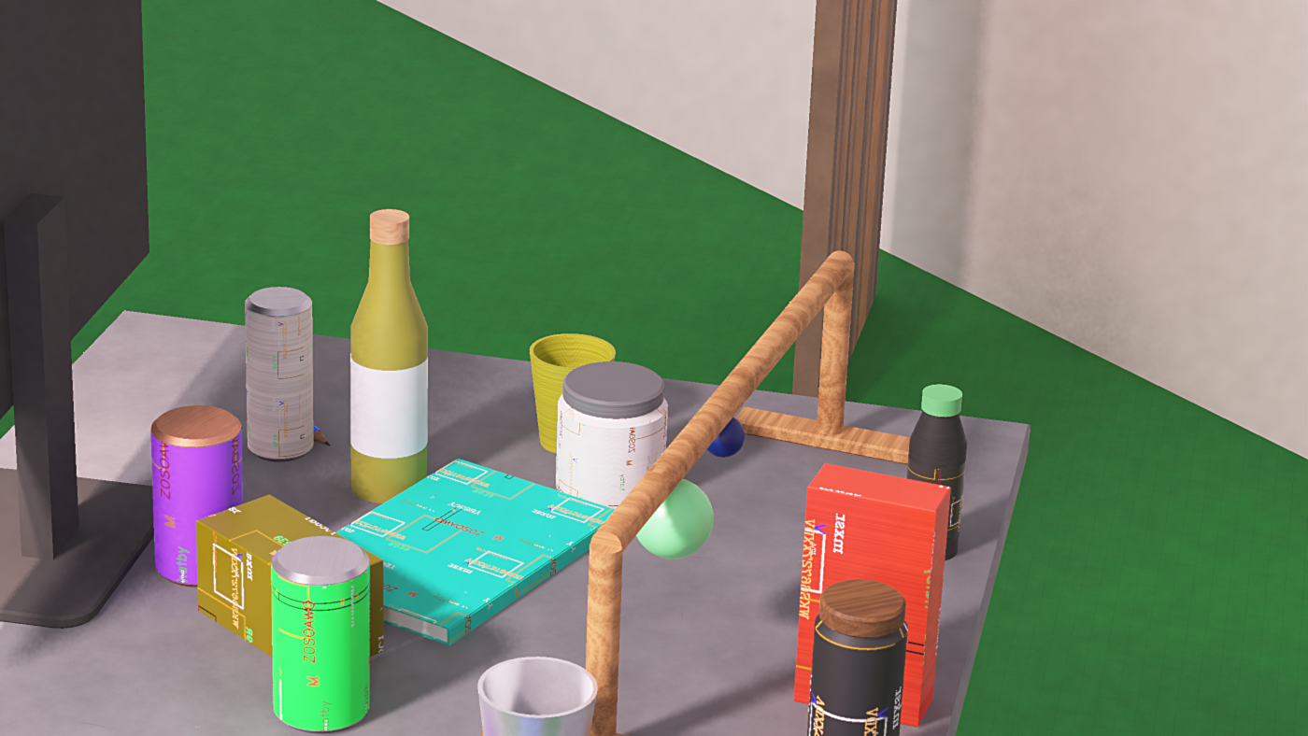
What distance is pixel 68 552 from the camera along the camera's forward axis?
7.679 feet

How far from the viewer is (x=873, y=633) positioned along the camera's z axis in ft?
6.62

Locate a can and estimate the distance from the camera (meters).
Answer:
[191, 482], 2.279 meters

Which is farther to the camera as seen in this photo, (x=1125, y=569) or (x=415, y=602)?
(x=1125, y=569)

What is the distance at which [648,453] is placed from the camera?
243.7 centimetres

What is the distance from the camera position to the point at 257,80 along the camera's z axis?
5893 millimetres

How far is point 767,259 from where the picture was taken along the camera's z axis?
5183 millimetres

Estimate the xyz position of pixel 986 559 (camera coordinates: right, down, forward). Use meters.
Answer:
(0.256, 0.147, 2.407)

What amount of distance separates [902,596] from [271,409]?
658 millimetres

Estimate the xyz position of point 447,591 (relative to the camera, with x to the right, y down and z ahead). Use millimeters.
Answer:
(-152, 165, 2299)

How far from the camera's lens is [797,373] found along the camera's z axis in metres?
4.48

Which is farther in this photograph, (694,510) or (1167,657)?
(1167,657)

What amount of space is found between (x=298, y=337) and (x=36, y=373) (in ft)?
0.87

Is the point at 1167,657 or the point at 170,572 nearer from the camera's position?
the point at 170,572

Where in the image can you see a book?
[470, 545]

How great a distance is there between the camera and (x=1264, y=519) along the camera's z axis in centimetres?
437.8

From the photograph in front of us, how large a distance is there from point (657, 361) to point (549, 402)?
2268mm

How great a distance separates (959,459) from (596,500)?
0.947ft

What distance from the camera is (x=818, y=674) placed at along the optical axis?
204.5 cm
